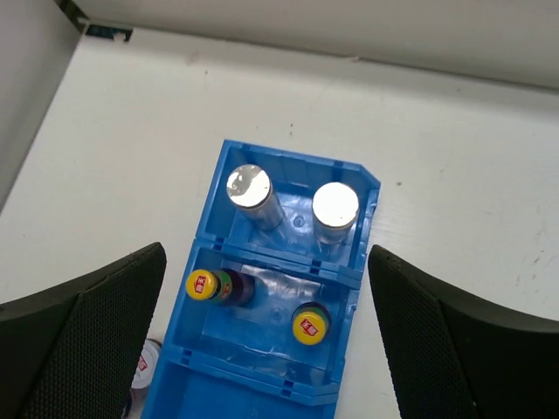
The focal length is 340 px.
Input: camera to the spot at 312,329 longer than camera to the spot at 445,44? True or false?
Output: false
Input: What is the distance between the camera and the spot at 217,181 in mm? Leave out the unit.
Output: 493
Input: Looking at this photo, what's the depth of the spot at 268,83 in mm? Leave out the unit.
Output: 651
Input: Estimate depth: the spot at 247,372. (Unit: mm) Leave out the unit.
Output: 423
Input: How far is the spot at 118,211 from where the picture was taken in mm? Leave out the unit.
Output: 622
